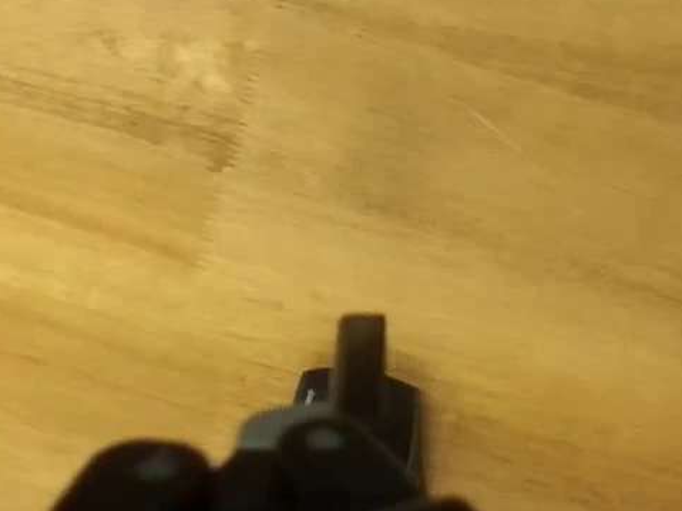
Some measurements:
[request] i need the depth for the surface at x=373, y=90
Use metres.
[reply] 0.459
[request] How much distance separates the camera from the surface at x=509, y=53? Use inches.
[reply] 17.8
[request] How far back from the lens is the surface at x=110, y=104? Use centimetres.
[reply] 46.8
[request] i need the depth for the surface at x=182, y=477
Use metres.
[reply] 0.113
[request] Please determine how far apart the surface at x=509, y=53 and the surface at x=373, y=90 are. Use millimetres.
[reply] 61
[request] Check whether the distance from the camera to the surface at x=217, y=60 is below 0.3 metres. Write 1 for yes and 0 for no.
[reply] 0
